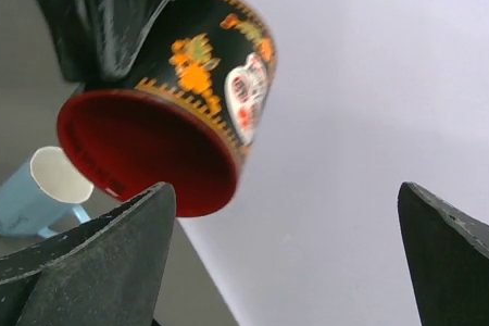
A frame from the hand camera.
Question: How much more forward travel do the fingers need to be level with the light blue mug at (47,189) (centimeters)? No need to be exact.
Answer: about 18 cm

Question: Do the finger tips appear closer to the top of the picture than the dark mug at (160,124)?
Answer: no

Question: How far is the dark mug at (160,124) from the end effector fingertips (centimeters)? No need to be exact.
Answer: about 14 cm

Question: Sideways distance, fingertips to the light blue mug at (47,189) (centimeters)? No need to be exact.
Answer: left 28 cm

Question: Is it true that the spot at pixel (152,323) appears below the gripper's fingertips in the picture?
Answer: yes

